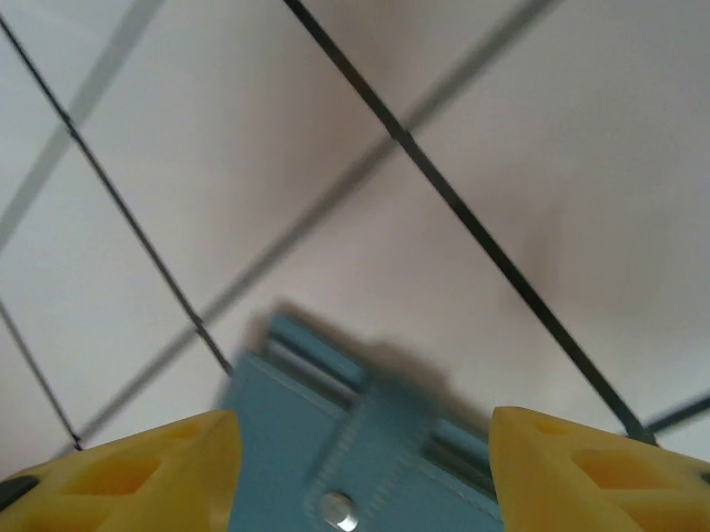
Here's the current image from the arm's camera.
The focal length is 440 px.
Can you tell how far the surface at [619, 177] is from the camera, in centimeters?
Estimated at 10.5 cm.
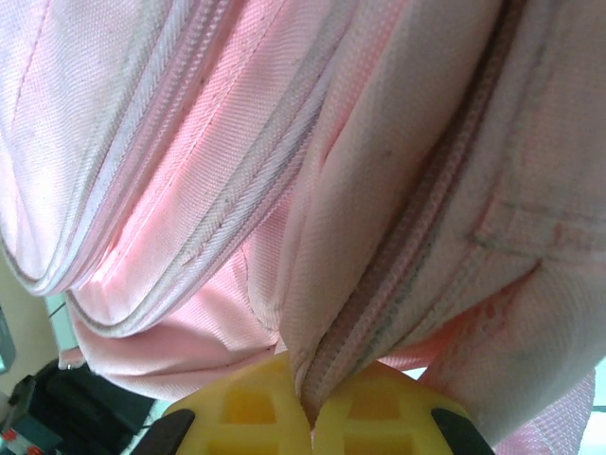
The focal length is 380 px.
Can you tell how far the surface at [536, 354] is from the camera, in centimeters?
Estimated at 6.2 cm.
